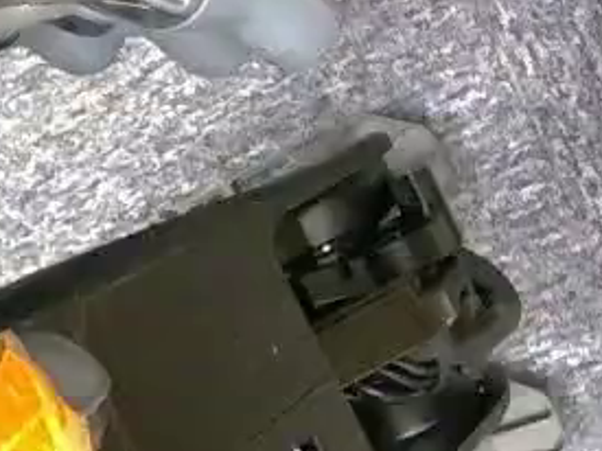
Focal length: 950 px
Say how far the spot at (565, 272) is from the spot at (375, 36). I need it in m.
In the real scene, the spot at (565, 272) and the spot at (375, 36) are separated by 0.187 m, point to point.

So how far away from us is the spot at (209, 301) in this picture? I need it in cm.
The spot at (209, 301) lies at roughly 17.7 cm from the camera.

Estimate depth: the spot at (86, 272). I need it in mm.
The range from the camera to the spot at (86, 272) is 160 mm.

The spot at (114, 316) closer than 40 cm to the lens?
Yep.

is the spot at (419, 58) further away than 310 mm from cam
Yep.

